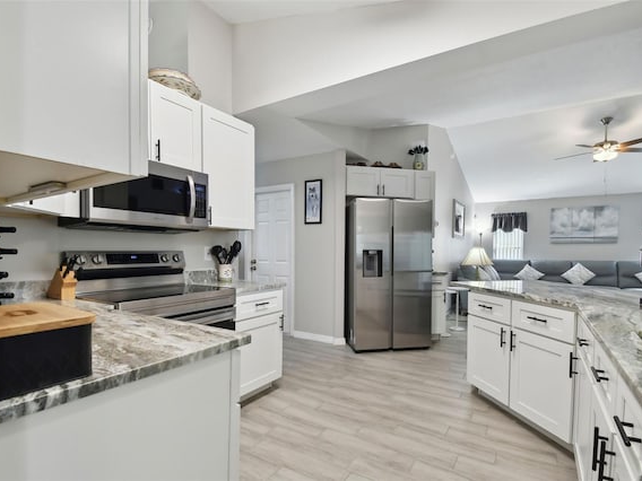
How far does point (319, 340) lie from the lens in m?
4.29

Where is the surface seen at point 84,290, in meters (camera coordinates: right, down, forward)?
(-1.37, 0.29, 2.06)

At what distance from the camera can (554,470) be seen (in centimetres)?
181

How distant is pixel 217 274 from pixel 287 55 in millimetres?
1934

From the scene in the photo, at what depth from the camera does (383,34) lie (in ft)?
7.96

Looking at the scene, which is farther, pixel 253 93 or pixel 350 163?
pixel 350 163

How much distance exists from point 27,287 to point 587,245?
8.54 metres

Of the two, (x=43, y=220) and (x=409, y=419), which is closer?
(x=43, y=220)

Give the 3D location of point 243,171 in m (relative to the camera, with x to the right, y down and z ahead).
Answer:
(-0.63, -0.57, 2.89)

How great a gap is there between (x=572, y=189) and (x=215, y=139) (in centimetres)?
709

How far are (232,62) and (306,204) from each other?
70.1 inches

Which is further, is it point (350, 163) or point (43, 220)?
point (350, 163)

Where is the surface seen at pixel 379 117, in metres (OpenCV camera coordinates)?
(0.70, -1.47, 4.15)

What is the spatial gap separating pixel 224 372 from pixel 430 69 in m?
2.36

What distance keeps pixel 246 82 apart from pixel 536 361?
122 inches

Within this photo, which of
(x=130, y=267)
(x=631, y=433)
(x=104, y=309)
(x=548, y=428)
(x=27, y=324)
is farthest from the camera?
(x=130, y=267)

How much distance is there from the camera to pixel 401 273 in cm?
393

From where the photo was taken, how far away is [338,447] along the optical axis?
2029 millimetres

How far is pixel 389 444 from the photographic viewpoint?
2.06 meters

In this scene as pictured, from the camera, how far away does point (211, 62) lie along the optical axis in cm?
302

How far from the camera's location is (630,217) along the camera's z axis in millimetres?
6464

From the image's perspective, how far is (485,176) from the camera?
6752mm

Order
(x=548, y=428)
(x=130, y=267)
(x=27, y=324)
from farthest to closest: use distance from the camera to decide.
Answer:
(x=130, y=267)
(x=548, y=428)
(x=27, y=324)
